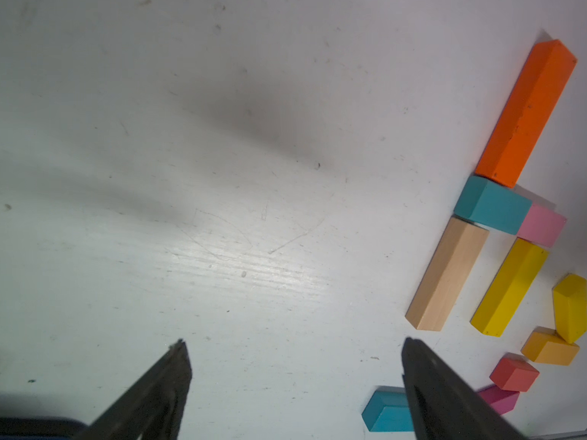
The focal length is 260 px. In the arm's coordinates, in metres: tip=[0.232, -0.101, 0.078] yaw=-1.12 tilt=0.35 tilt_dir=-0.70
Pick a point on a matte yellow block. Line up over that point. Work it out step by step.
Matte yellow block: at (524, 261)
Spot straight below the gripper: (265, 258)
Gap right in the picture ≈ 0.231 m
Gap up in the picture ≈ -0.039 m
Picture right, in the arm's axes = (cos(yaw), sin(yaw)) = (cos(-1.12), sin(-1.12)) = (0.436, -0.900)
Picture up, in the arm's axes = (-sin(yaw), cos(yaw)) = (0.900, 0.436)
Move = gap right · picture right + gap up · picture up = 0.231 · (0.436, -0.900) + (-0.039) · (0.900, 0.436) = (0.066, -0.225) m
Target = tip + move = (0.232, -0.101) + (0.066, -0.225) = (0.298, -0.326) m
Length of the move = √(0.066² + (-0.225)²) = 0.234 m
Lined up before the move (within 0.02 m)? 0.234 ≥ 0.02, so no
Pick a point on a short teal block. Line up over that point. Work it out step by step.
Short teal block: at (488, 204)
Spot straight below the gripper: (265, 258)
Gap right in the picture ≈ 0.164 m
Gap up in the picture ≈ 0.020 m
Picture right, in the arm's axes = (cos(yaw), sin(yaw)) = (cos(-1.12), sin(-1.12)) = (0.436, -0.900)
Picture up, in the arm's axes = (-sin(yaw), cos(yaw)) = (0.900, 0.436)
Move = gap right · picture right + gap up · picture up = 0.164 · (0.436, -0.900) + 0.020 · (0.900, 0.436) = (0.090, -0.139) m
Target = tip + move = (0.232, -0.101) + (0.090, -0.139) = (0.322, -0.240) m
Length of the move = √(0.090² + (-0.139)²) = 0.166 m
Lined up before the move (within 0.02 m)? 0.166 ≥ 0.02, so no
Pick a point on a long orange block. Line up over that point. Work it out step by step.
Long orange block: at (546, 71)
Spot straight below the gripper: (265, 258)
Gap right in the picture ≈ 0.188 m
Gap up in the picture ≈ 0.104 m
Picture right, in the arm's axes = (cos(yaw), sin(yaw)) = (cos(-1.12), sin(-1.12)) = (0.436, -0.900)
Picture up, in the arm's axes = (-sin(yaw), cos(yaw)) = (0.900, 0.436)
Move = gap right · picture right + gap up · picture up = 0.188 · (0.436, -0.900) + 0.104 · (0.900, 0.436) = (0.176, -0.124) m
Target = tip + move = (0.232, -0.101) + (0.176, -0.124) = (0.408, -0.225) m
Length of the move = √(0.176² + (-0.124)²) = 0.215 m
Lined up before the move (within 0.02 m)? 0.215 ≥ 0.02, so no
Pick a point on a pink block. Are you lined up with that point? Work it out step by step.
Pink block: at (541, 226)
Spot straight below the gripper: (265, 258)
Gap right in the picture ≈ 0.239 m
Gap up in the picture ≈ -0.007 m, ignoring height (the point only appears above the landing spot because of the viewpoint)
Picture right, in the arm's axes = (cos(yaw), sin(yaw)) = (cos(-1.12), sin(-1.12)) = (0.436, -0.900)
Picture up, in the arm's axes = (-sin(yaw), cos(yaw)) = (0.900, 0.436)
Move = gap right · picture right + gap up · picture up = 0.239 · (0.436, -0.900) + (-0.007) · (0.900, 0.436) = (0.098, -0.218) m
Target = tip + move = (0.232, -0.101) + (0.098, -0.218) = (0.330, -0.319) m
Length of the move = √(0.098² + (-0.218)²) = 0.239 m
Lined up (within 0.02 m)? 0.239 ≥ 0.02, so no
